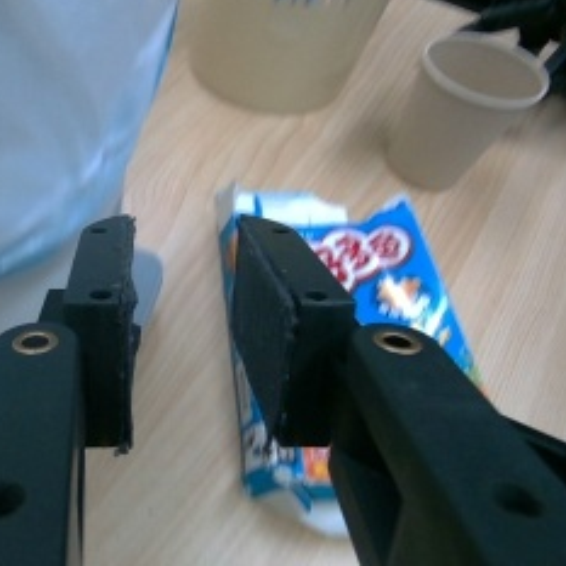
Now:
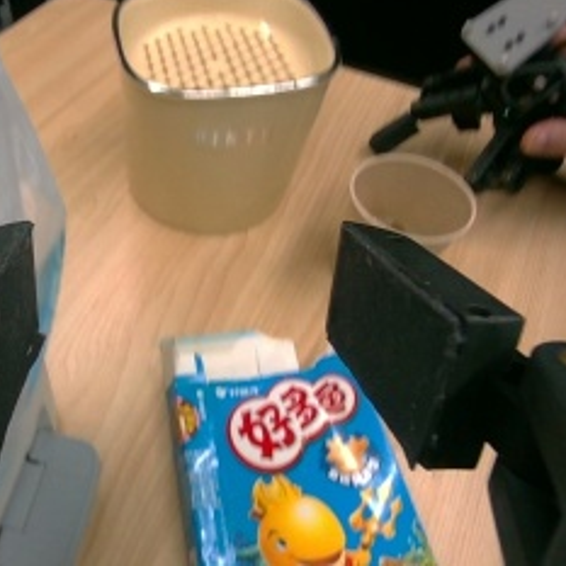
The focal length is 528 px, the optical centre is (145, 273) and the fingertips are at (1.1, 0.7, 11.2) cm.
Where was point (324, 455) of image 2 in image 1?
[375, 293]
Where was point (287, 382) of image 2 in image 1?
[342, 231]
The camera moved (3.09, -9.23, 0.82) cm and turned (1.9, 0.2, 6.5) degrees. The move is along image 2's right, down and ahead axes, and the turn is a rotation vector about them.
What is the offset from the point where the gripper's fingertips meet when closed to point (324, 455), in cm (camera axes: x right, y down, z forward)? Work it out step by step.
Same point in image 1: (375, 293)
Lens distortion: small
Without the rotation = (375, 293) rotated by (-1.9, -0.2, -6.5) degrees = (375, 284)
Shift in y = 284 − 455 = -171 px
Pixels from centre = 284 − 273 = 11 px
Depth = (focal length × move down − pixels from centre × move ahead) ÷ shift = (528 × (-9.23) − 11 × 0.82) ÷ (-171) = (-4873.44 − 9.02) ÷ (-171) = -4882.46 ÷ (-171) = 28.6 cm
Right of the camera = (x − centre x) × depth ÷ focal length = (324 − 145) × 28.6 ÷ 528 = 9.7 cm
Down from the camera = (y − centre y) × depth ÷ focal length = (455 − 273) × 28.6 ÷ 528 = 9.9 cm
Offset = (right, down, depth) − fingertips = (9.7, 9.9, 28.6) − (1.1, 0.7, 11.2) = (8.6, 9.2, 17.4) cm
Would the fingertips close on that exact spot? no
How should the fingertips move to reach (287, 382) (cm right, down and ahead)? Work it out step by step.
Same point in image 1: (342, 231)
Lens distortion: small
Without the rotation = (342, 231) rotated by (-1.9, -0.2, -6.5) degrees = (334, 227)
Shift in y = 227 − 382 = -155 px
Pixels from centre = 227 − 273 = -46 px
Depth = (focal length × move down − pixels from centre × move ahead) ÷ shift = (528 × (-9.23) − (-46) × 0.82) ÷ (-155) = (-4873.44 − (-37.72)) ÷ (-155) = -4835.72 ÷ (-155) = 31.2 cm
Right of the camera = (x − centre x) × depth ÷ focal length = (287 − 145) × 31.2 ÷ 528 = 8.4 cm
Down from the camera = (y − centre y) × depth ÷ focal length = (382 − 273) × 31.2 ÷ 528 = 6.4 cm
Offset = (right, down, depth) − fingertips = (8.4, 6.4, 31.2) − (1.1, 0.7, 11.2) = (7.3, 5.7, 20.0) cm
Would the fingertips close on that exact spot? no
